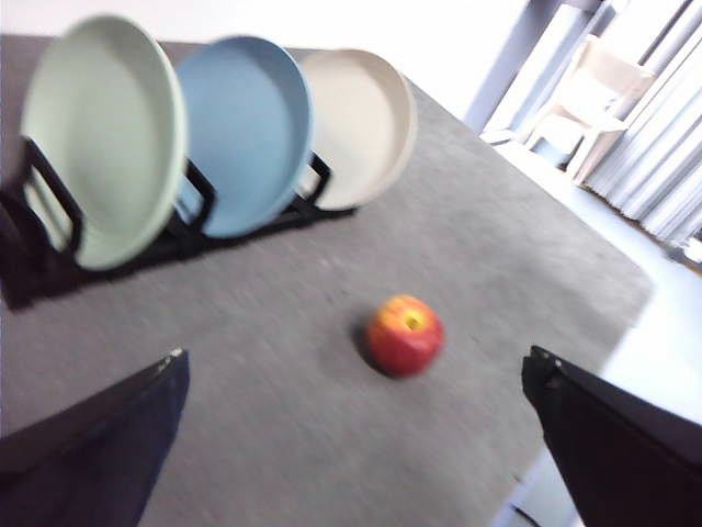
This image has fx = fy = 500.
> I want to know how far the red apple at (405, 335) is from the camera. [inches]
The distance from the camera to the red apple at (405, 335) comes out to 18.1 in.
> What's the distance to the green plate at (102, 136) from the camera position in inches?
The camera sees the green plate at (102, 136) at a depth of 17.4 in.
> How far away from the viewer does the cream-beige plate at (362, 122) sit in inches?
Relative to the camera, the cream-beige plate at (362, 122) sits at a depth of 24.7 in.
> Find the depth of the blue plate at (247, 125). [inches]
The blue plate at (247, 125) sits 20.3 in from the camera.
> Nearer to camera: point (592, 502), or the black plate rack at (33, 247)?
From the camera's viewpoint, the closer of point (592, 502) and the black plate rack at (33, 247) is point (592, 502).
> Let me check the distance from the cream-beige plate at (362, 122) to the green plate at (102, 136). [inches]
The Euclidean distance from the cream-beige plate at (362, 122) to the green plate at (102, 136) measures 12.0 in.
